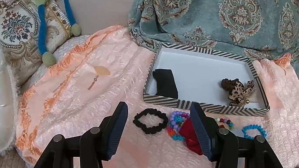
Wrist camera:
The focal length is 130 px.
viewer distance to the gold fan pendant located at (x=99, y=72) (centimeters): 39.4
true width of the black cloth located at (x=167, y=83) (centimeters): 4.7
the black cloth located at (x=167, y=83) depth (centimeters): 32.3
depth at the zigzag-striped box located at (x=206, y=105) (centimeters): 27.0
